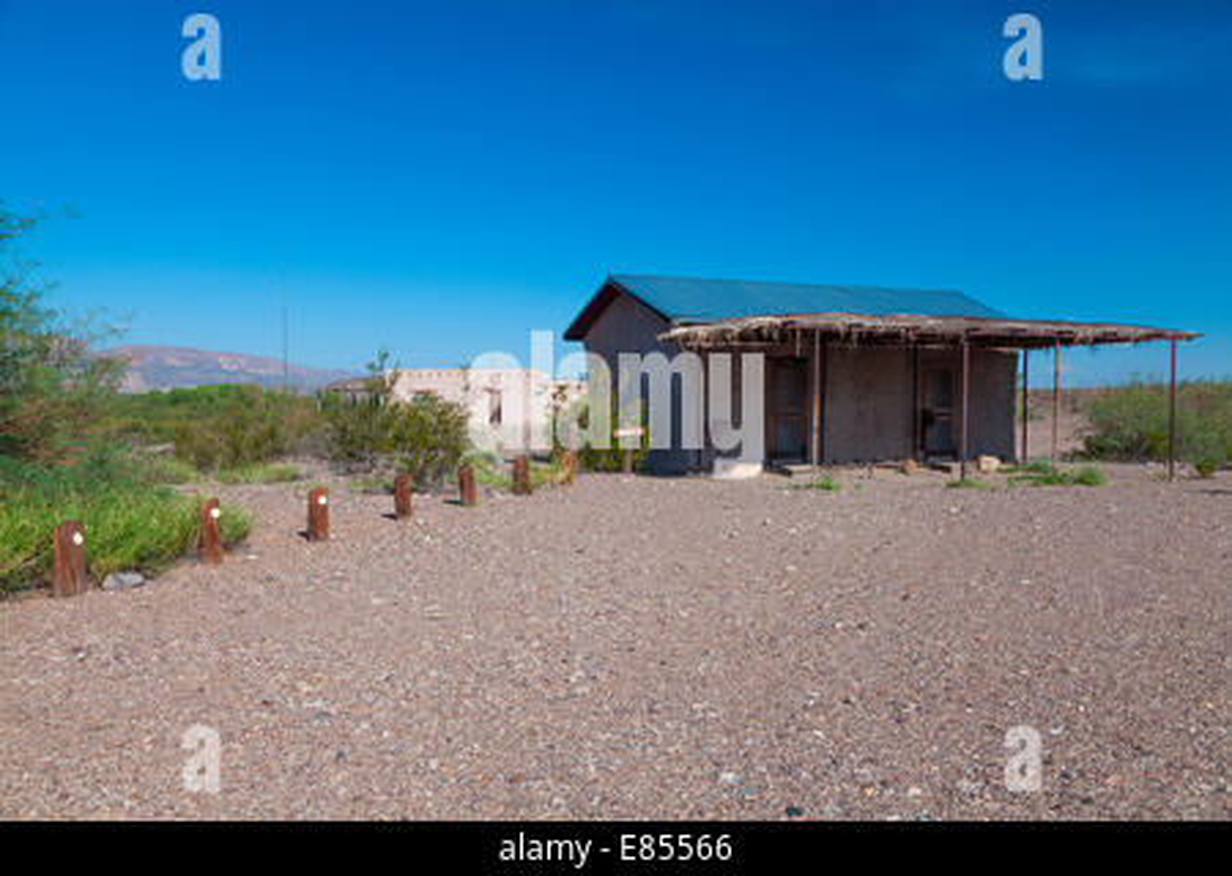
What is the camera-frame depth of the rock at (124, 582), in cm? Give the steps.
Opposite edges: (101, 583), (146, 578)
Physical size parallel to the image plane ≈ 34.4 cm
Size in the image = sqrt((146 - 101)^2 + (583 - 578)^2) = 45 px
Focal length ≈ 920 px
Depth = focal length * physical size / size in the image = 920 * 34.4 / 45 = 703.3 cm
